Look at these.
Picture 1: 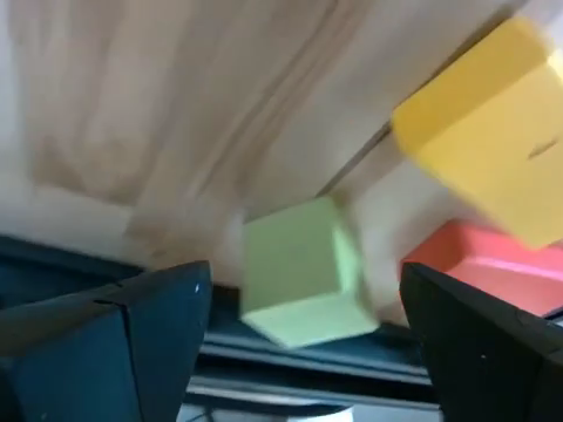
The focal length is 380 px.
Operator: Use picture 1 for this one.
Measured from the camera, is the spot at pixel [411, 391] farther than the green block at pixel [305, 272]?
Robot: yes
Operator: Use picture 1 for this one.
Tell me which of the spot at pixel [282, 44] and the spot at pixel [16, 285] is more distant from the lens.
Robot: the spot at pixel [16, 285]
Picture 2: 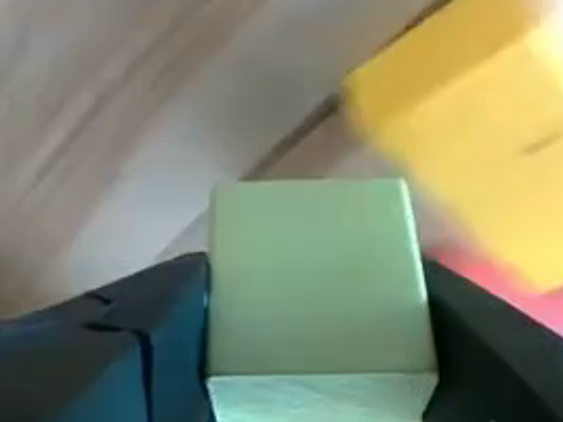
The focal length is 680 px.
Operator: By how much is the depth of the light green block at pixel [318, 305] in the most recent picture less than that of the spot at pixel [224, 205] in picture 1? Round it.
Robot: 1 in
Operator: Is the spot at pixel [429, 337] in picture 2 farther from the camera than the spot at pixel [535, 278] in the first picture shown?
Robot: no
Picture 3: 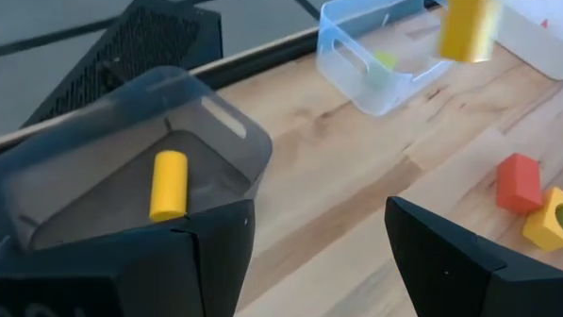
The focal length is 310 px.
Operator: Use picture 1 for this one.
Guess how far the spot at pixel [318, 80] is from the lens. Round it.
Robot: roughly 3 in
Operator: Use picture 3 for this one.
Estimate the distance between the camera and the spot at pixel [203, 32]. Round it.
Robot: roughly 33 in
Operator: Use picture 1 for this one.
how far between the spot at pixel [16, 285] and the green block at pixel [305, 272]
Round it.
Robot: roughly 4 in
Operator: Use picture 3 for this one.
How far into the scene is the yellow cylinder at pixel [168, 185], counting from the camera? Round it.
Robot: roughly 11 in
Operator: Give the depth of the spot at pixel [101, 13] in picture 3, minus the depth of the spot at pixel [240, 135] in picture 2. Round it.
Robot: 62 in
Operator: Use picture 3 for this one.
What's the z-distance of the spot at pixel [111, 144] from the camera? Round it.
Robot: roughly 13 in
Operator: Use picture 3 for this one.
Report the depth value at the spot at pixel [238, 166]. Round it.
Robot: roughly 13 in
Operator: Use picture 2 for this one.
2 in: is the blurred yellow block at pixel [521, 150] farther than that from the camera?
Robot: yes
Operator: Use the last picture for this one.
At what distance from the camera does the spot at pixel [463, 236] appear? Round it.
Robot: roughly 3 in
